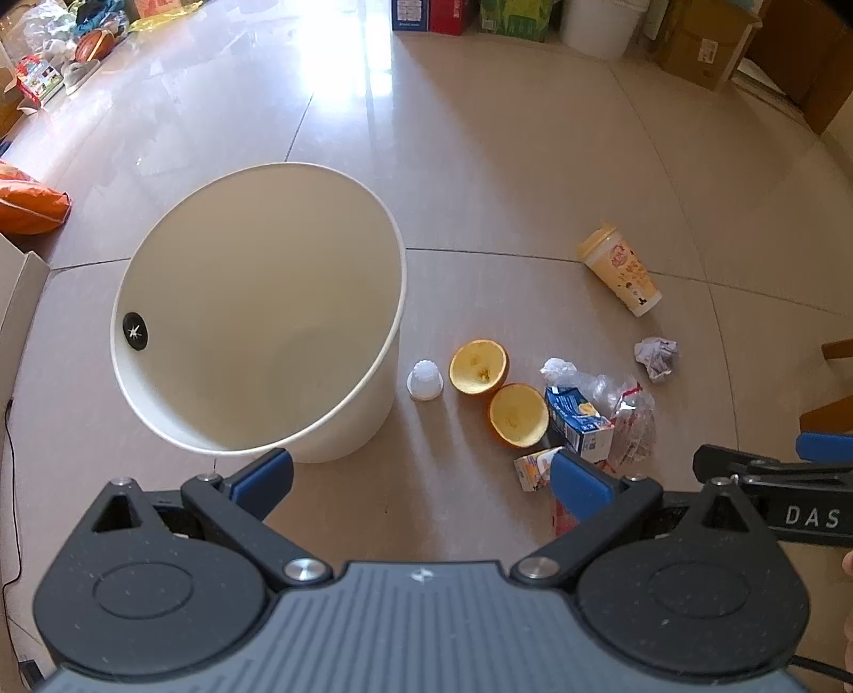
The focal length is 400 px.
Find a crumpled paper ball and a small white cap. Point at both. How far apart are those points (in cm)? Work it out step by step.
Crumpled paper ball: at (656, 359), depth ≈ 51.5 cm
Small white cap: at (425, 379), depth ≈ 50.2 cm
Gap in the image plane ≈ 34.0 cm
Depth gap = 51.5 - 50.2 = 1.3 cm
Distance = √(gap in the image plane² + depth gap²) = √(34.0² + 1.3²) = 34.0 cm
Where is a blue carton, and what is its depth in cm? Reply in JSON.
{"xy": [579, 420], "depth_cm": 42.7}
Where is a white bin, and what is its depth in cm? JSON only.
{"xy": [256, 320], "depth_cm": 45.5}
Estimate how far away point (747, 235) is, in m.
0.639
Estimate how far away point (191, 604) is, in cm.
4.5
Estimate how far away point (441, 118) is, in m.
0.699
